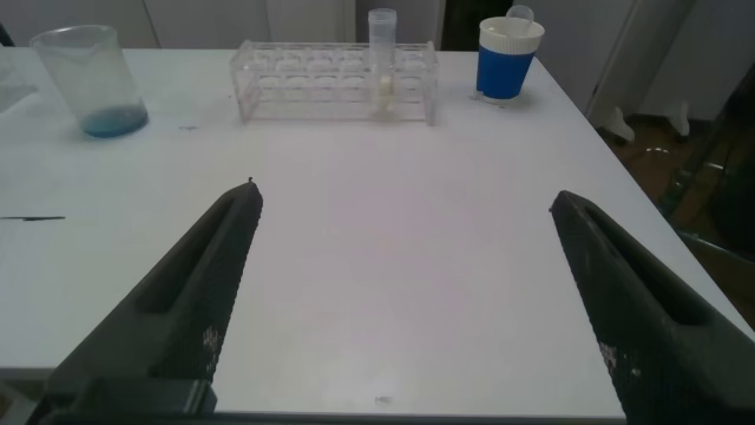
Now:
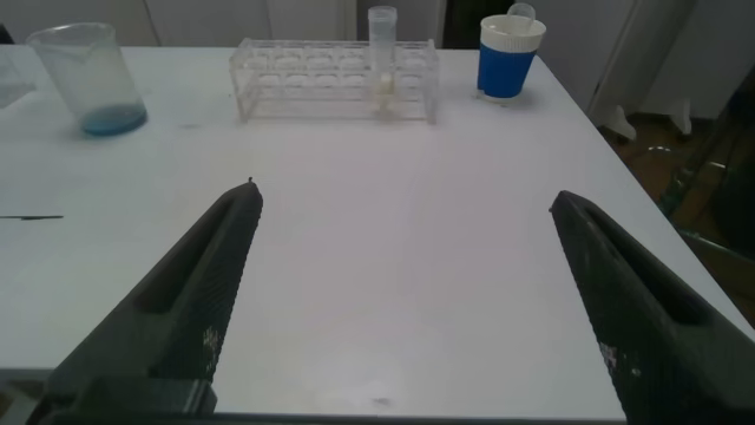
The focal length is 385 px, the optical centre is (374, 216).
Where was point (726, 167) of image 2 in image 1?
[724, 168]
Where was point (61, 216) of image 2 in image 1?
[63, 217]
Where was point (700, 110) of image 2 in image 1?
[697, 111]
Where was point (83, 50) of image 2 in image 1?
[84, 52]
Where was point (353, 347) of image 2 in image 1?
[353, 347]
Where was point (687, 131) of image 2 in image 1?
[685, 133]
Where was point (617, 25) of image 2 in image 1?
[615, 27]
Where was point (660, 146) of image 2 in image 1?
[658, 148]
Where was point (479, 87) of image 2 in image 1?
[478, 89]
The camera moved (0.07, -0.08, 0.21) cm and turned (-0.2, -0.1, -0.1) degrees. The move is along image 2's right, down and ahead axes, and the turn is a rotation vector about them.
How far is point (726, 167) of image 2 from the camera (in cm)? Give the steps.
Same point in image 1: (724, 168)
Lens distortion: small
Corrected for the turn = (724, 168) rotated by (0.2, 0.1, 0.1) degrees = (725, 167)
Parallax in x = 725 - 726 = -1 px, too small to triangulate
Estimated depth ≈ 138.5 cm
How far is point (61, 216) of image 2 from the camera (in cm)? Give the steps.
Same point in image 1: (63, 217)
Lens distortion: small
Corrected for the turn = (63, 217) rotated by (0.2, 0.1, 0.1) degrees = (64, 215)
Parallax in x = 64 - 61 = 3 px, too small to triangulate
Estimated depth ≈ 34.9 cm
